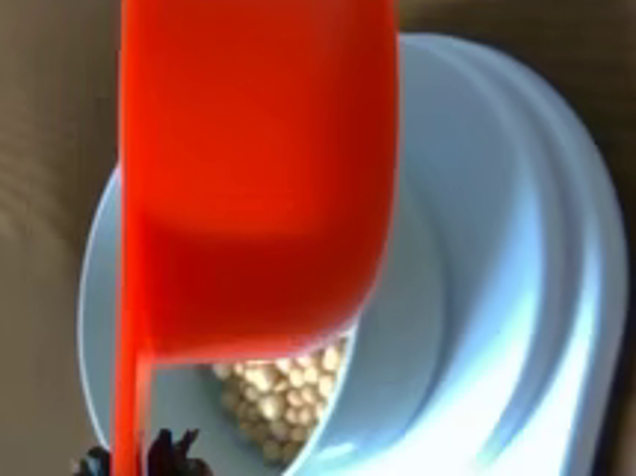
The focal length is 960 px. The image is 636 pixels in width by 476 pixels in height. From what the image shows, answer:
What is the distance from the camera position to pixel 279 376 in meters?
0.29

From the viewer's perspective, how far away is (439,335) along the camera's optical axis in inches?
9.96

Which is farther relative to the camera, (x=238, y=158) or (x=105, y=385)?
(x=105, y=385)

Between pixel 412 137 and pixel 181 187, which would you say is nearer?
pixel 181 187

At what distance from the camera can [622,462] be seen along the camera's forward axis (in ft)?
0.87

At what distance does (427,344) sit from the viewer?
0.812 ft

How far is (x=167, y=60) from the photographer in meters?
0.09

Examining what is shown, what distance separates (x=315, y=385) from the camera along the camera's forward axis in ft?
0.91

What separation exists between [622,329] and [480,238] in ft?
0.13

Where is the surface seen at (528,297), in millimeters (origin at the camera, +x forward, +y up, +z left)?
(246, -14, -48)

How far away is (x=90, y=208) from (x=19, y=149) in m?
0.10

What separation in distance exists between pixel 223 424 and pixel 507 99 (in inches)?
5.03

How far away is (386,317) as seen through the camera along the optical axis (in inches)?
8.98

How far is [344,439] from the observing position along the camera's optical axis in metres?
0.23

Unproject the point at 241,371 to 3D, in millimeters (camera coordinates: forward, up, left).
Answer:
(295, -40, 25)

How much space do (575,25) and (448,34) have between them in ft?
0.15

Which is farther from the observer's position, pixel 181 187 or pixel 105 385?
pixel 105 385

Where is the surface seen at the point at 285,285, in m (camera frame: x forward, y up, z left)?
(0.098, -0.005, 0.004)

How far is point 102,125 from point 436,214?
10.03 inches

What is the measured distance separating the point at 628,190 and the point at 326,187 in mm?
192

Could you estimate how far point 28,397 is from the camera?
487mm
